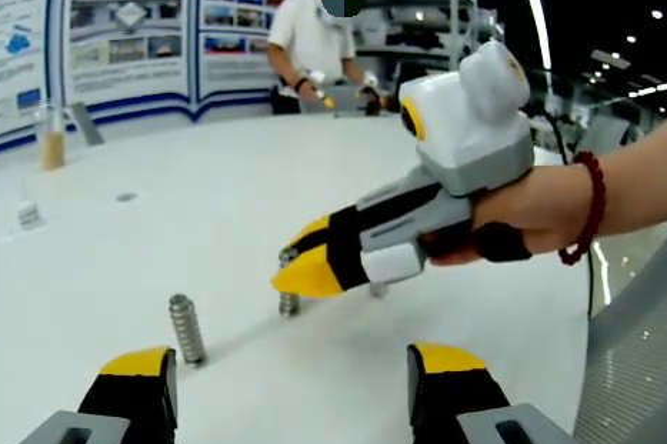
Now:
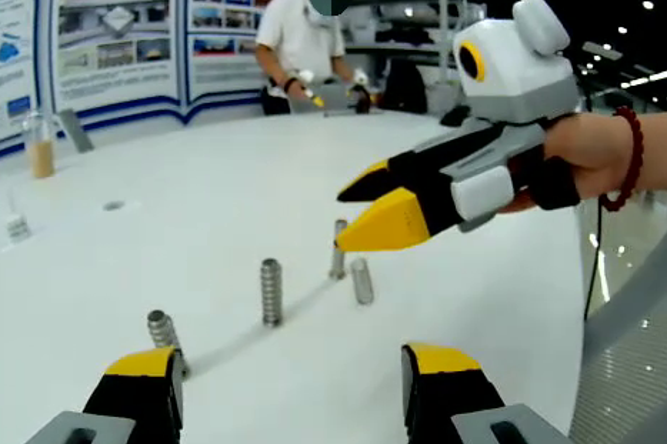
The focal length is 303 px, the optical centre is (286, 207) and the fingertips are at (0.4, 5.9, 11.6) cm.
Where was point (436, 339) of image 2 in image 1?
[443, 337]
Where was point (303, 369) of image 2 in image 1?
[318, 358]
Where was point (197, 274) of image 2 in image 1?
[212, 265]
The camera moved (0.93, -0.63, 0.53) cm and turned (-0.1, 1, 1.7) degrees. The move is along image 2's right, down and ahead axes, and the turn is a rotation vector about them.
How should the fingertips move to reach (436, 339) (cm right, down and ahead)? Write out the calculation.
In image 1: (443, 337)
Lens distortion: too large to triangulate
Estimated depth: about 20.0 cm
Right of the camera: about 11.7 cm
Down from the camera: about 10.3 cm
Offset = (right, down, depth) - fingertips = (11.7, 10.3, 20.0) - (0.4, 5.9, 11.6) = (11.3, 4.4, 8.4) cm
Would the fingertips close on that exact spot? no
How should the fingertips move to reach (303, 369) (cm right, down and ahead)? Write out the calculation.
In image 1: (318, 358)
Lens distortion: too large to triangulate
Estimated depth: about 18.6 cm
Right of the camera: about 1.2 cm
Down from the camera: about 11.0 cm
Offset = (right, down, depth) - fingertips = (1.2, 11.0, 18.6) - (0.4, 5.9, 11.6) = (0.8, 5.1, 7.0) cm
Would the fingertips close on that exact spot? no
